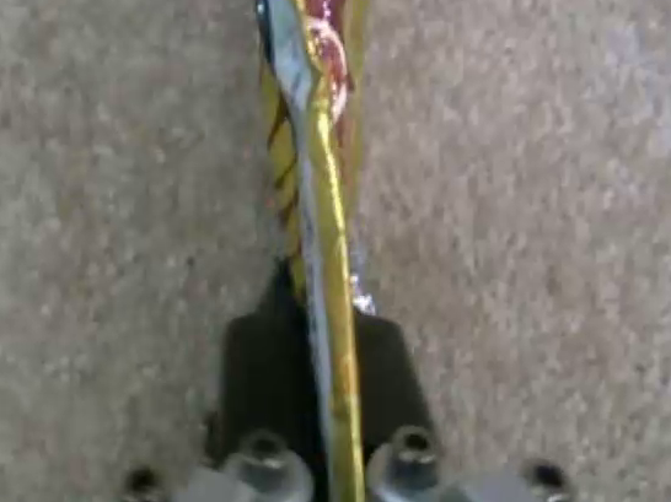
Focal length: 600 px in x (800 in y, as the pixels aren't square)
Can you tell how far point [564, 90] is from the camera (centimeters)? 16.3
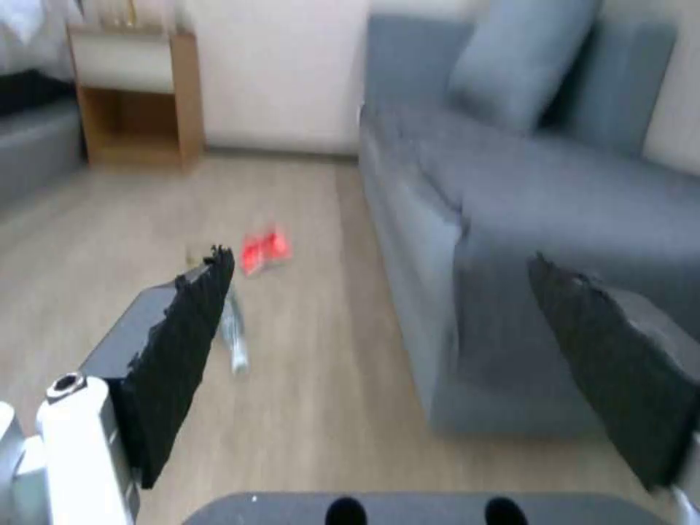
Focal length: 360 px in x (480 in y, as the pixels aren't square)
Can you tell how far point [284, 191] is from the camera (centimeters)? 154.8
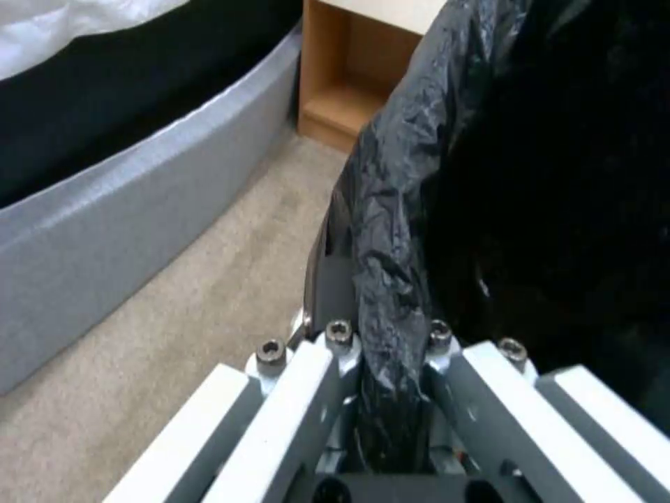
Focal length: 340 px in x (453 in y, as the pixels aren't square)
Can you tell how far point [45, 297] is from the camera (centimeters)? 46.1
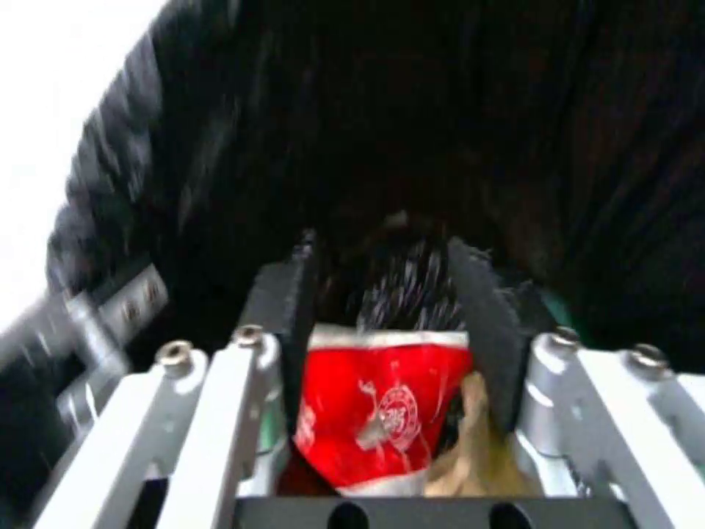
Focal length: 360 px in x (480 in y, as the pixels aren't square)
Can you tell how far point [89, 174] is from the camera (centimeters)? 13.1
